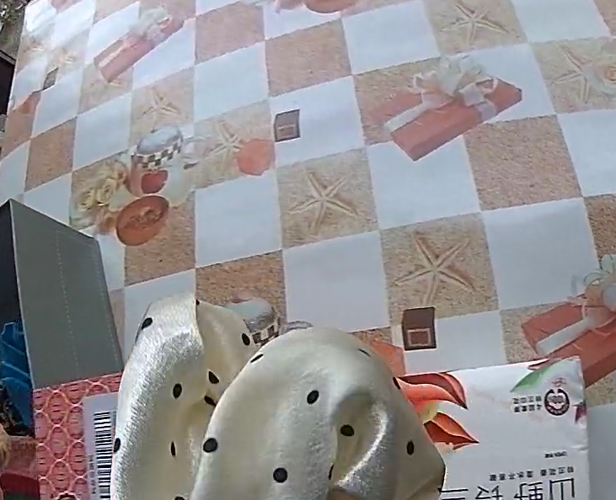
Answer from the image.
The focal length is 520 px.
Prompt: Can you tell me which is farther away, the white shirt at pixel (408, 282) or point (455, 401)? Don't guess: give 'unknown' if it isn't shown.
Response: unknown

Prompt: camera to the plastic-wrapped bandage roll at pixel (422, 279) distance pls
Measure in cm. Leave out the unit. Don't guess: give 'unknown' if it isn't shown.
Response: unknown

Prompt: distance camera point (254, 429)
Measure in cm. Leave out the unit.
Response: 7.7

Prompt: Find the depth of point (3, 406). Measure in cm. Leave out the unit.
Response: 33.7

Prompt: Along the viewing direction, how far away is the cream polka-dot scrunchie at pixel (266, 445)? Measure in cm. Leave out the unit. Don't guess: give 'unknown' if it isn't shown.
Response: 7.6

